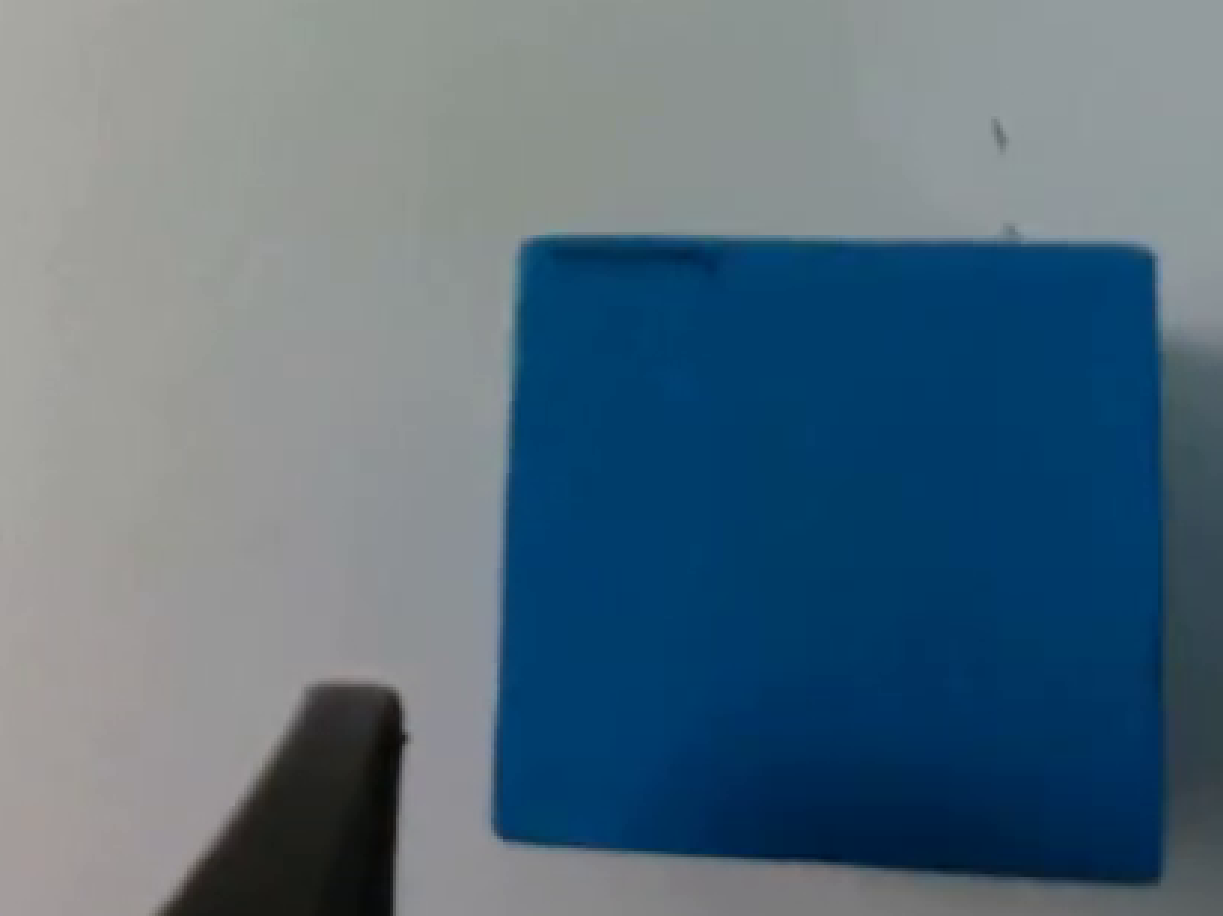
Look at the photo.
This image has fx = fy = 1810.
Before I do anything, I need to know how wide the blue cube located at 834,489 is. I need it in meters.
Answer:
0.052 m or so.
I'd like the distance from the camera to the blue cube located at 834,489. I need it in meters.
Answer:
About 0.150 m.
